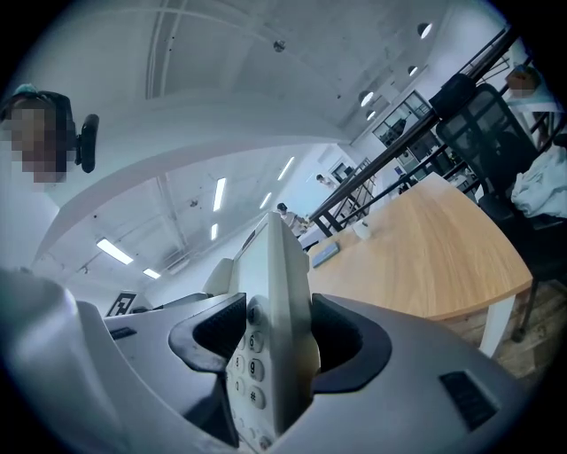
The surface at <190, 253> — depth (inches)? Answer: 193.2in
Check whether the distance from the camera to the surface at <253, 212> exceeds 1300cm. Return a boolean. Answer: false
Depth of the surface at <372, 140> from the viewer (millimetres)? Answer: 4711mm
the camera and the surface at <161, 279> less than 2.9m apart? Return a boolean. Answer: false
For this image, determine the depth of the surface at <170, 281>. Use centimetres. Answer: 431.5cm
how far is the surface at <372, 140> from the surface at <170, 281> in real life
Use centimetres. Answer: 1055.5cm
